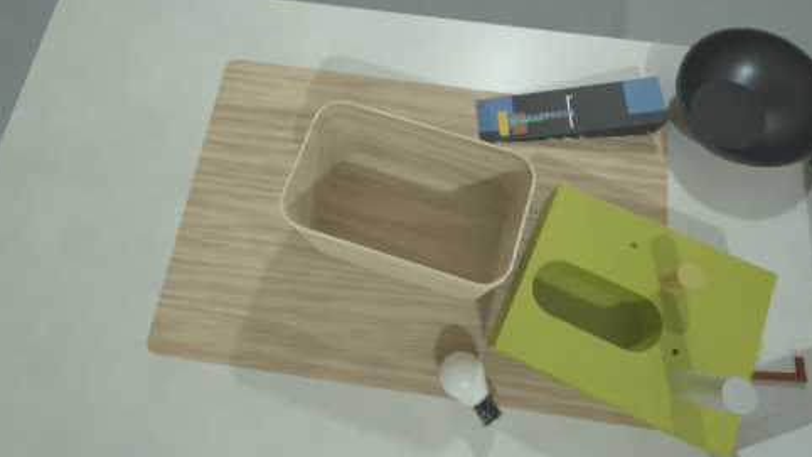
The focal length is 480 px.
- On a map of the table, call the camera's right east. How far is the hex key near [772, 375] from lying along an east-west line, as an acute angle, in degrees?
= 3
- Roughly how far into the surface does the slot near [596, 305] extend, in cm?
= 3.6
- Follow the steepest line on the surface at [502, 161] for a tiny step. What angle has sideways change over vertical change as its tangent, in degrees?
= 0
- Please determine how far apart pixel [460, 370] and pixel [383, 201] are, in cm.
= 14.5
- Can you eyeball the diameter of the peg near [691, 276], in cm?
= 1.8
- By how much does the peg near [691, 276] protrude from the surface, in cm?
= 2.5
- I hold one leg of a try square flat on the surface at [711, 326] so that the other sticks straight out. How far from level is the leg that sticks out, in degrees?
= 90
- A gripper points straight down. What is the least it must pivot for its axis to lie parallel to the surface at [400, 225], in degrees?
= 90
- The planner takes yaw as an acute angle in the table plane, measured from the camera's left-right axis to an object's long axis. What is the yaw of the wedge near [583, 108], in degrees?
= 3
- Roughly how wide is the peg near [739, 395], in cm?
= 1.9
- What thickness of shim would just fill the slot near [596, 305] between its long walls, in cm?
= 4.0
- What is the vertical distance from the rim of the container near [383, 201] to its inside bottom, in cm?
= 9.3
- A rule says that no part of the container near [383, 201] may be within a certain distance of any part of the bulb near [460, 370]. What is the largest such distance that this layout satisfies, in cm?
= 3.9
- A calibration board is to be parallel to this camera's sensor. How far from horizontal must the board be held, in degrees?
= 13
